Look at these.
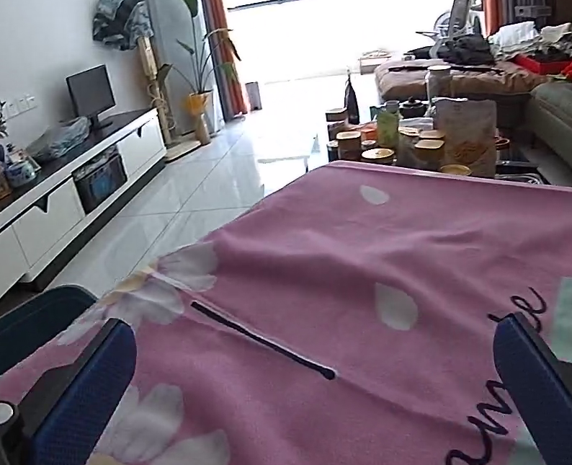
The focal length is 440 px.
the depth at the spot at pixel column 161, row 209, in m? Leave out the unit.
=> 2.38
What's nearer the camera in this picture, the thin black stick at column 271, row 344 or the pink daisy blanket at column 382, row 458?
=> pink daisy blanket
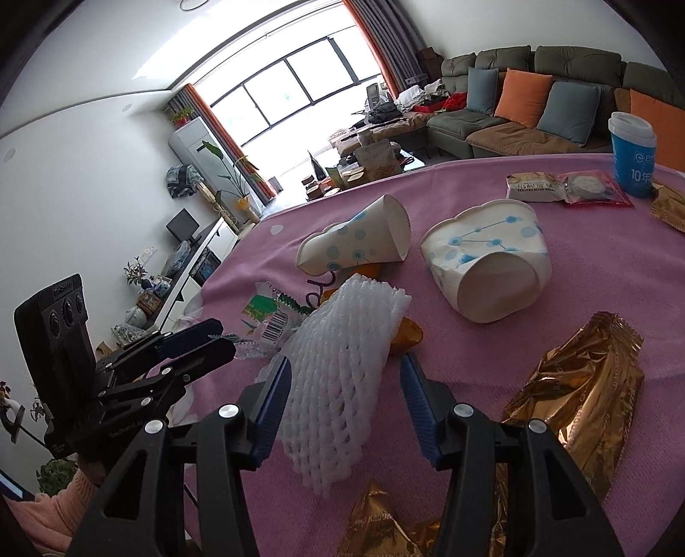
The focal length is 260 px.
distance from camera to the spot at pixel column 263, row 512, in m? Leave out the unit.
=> 0.11
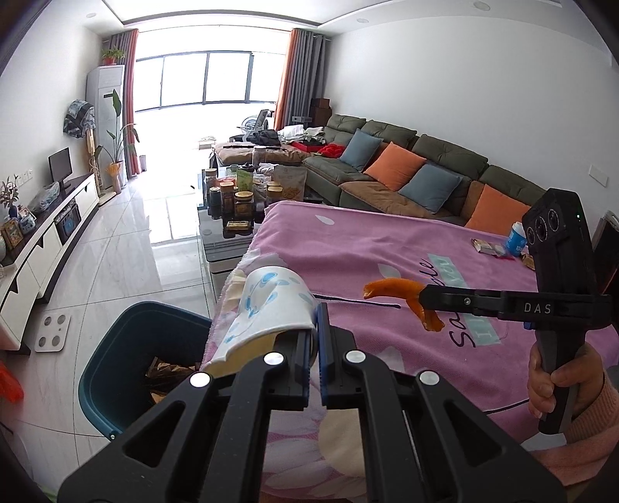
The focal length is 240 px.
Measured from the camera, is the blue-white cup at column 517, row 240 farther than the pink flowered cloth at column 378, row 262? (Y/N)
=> Y.
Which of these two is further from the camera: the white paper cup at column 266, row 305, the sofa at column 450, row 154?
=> sofa
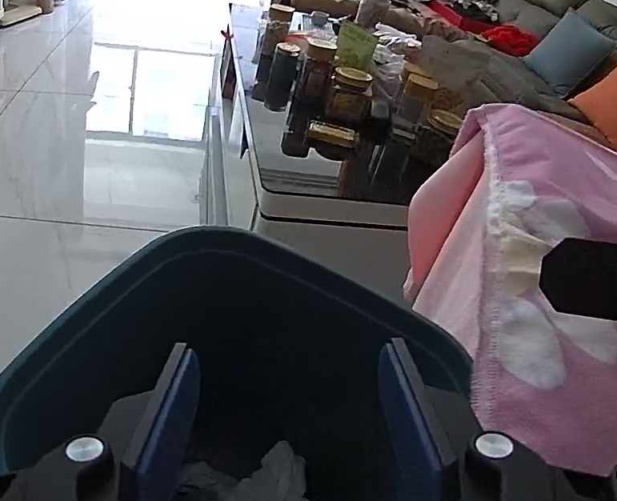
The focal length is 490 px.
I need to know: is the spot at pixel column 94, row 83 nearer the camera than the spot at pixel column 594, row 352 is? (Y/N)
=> N.
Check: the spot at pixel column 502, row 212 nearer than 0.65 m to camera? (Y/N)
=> Y.
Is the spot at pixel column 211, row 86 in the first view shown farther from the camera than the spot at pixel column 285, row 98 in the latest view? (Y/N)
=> Y.
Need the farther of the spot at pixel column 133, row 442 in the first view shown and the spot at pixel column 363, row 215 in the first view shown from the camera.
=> spot at pixel column 363, row 215 in the first view shown
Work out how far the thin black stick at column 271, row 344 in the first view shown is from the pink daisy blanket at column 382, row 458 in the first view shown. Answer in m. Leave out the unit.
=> 0.10
